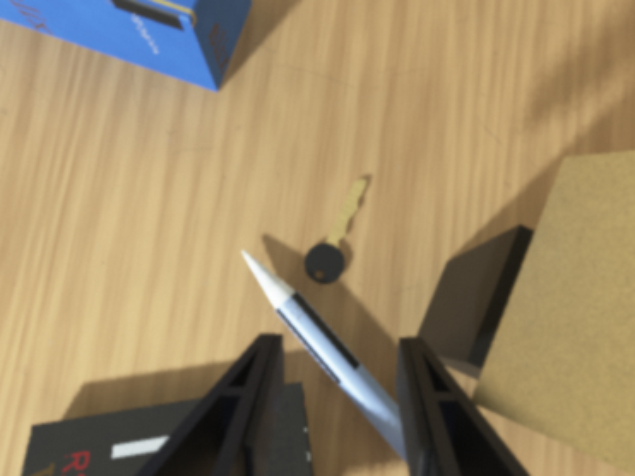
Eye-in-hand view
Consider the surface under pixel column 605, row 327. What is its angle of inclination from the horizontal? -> Roughly 58°
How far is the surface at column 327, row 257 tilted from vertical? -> Roughly 90°
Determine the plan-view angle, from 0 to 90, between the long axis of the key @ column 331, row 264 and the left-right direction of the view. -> Roughly 74°
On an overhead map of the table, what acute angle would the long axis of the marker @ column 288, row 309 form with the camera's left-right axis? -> Roughly 49°
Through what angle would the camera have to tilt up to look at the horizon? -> Roughly 79°
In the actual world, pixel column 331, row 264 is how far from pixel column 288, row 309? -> Roughly 29 mm
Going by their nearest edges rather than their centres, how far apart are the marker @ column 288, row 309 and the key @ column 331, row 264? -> Roughly 8 mm
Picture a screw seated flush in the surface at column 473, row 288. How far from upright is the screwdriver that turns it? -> Roughly 90°
